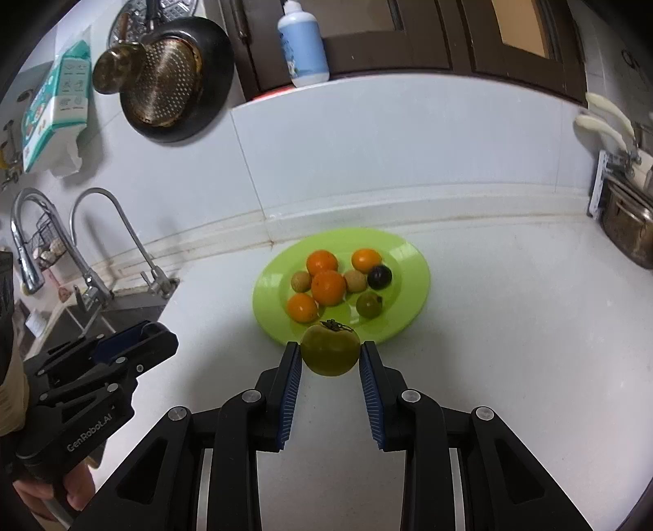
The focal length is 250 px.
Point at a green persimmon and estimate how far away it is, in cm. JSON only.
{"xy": [331, 349], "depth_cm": 11.7}
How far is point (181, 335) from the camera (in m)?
0.31
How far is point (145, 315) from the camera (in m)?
0.39
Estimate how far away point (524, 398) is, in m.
0.16
